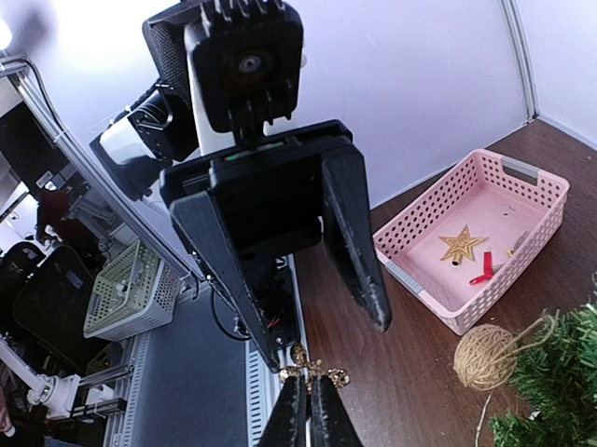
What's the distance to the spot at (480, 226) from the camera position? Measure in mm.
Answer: 502 millimetres.
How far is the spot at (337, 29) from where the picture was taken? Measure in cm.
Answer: 53.2 centimetres.
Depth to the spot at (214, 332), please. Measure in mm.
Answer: 653 millimetres.
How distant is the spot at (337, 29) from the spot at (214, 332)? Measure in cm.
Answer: 68.2 centimetres.
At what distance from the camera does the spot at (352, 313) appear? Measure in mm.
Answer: 525 millimetres.
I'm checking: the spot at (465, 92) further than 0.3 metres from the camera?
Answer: Yes.
